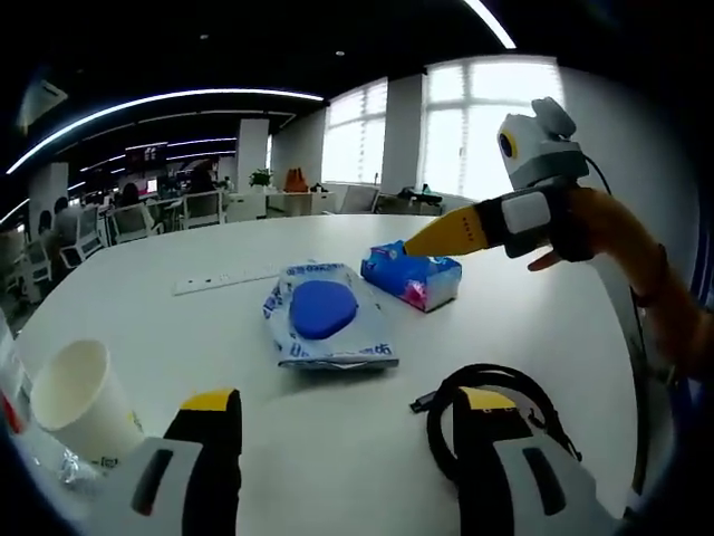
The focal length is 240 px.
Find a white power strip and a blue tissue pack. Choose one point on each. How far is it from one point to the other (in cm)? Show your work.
White power strip: at (190, 285), depth ≈ 32.5 cm
Blue tissue pack: at (425, 281), depth ≈ 30.1 cm
Difference in the image plane ≈ 36.7 cm
Depth difference = 32.5 - 30.1 = 2.4 cm
Straight-line distance = sqrt(difference in the image plane^2 + depth difference^2) = sqrt(36.7^2 + 2.4^2) = 36.8 cm
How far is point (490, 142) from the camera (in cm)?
174.8
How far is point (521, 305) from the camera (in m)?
0.339
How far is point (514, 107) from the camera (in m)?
1.374
